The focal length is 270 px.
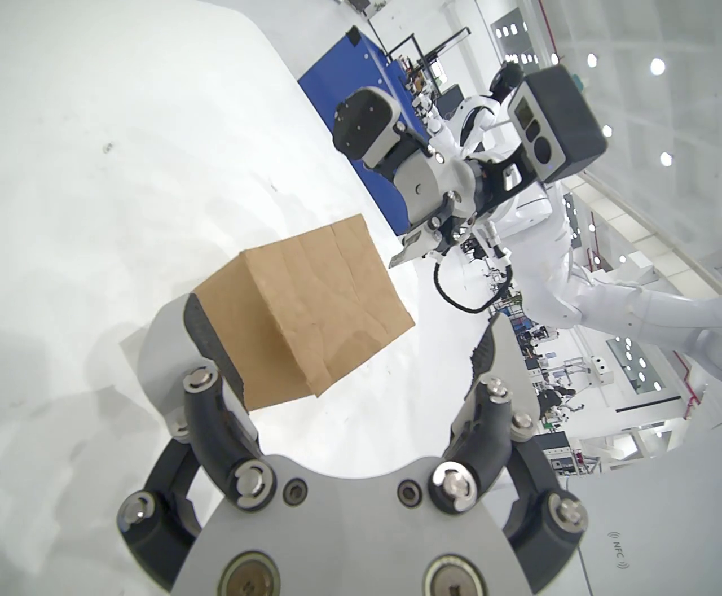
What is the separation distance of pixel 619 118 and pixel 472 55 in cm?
305.6

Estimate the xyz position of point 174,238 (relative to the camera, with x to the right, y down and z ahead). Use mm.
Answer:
(-126, -47, 188)

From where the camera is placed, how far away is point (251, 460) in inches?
2.54

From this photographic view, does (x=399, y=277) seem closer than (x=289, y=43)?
Yes

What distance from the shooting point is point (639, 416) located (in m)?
4.950

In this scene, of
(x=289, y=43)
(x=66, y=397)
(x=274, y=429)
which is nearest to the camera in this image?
(x=66, y=397)

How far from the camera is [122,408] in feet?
0.430

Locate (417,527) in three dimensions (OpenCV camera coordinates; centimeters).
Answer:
(1.3, 4.4, 5.1)

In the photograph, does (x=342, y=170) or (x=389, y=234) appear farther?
(x=389, y=234)

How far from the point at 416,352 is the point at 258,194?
0.359 meters

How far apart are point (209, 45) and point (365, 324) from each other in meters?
0.393

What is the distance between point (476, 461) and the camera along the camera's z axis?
2.38 inches

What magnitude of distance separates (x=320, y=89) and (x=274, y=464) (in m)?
0.683

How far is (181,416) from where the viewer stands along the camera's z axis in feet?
0.245

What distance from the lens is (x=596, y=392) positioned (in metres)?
5.483

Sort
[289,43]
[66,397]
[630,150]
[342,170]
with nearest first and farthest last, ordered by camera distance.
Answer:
[66,397] → [342,170] → [289,43] → [630,150]

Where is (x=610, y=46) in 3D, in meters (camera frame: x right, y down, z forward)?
(4.341, -4.320, 3.859)

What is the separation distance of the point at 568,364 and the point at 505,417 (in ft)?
24.583

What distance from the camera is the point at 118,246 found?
0.156 metres

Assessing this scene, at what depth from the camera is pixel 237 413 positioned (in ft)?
0.253

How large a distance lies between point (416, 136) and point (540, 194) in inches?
7.30

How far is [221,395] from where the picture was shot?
0.074 m

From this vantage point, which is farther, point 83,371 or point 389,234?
point 389,234
